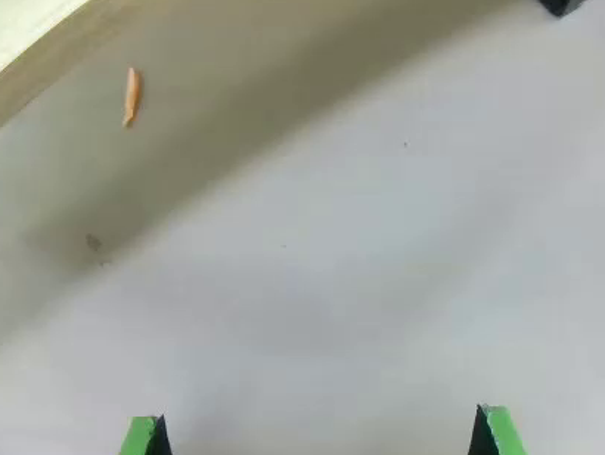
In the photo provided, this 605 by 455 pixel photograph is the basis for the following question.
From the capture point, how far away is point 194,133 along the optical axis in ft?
0.852

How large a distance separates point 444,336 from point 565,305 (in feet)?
0.193

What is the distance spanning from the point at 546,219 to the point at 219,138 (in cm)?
16.0

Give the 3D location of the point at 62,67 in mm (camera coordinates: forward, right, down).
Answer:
(111, -54, -38)

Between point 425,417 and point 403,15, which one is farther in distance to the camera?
point 403,15

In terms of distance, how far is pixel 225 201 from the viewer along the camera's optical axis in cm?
25.1

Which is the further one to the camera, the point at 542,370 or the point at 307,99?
the point at 307,99

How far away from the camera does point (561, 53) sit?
0.242 meters

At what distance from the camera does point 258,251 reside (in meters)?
0.244

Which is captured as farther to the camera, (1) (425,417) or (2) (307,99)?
(2) (307,99)

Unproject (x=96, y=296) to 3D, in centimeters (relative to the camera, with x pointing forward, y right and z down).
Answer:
(25.2, -10.3, 3.3)

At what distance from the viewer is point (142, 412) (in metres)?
0.238

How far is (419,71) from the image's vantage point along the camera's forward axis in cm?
25.0

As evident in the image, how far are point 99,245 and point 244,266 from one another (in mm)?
77

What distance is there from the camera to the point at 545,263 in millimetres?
225

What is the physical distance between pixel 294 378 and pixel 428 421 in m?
0.063

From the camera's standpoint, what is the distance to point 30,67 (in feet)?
0.339

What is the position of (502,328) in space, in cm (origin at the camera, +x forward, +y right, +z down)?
(22.3, 8.9, 4.4)

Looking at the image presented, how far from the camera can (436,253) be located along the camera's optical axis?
0.765 ft

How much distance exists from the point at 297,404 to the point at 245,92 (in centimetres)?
15.1

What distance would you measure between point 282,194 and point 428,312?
85 mm
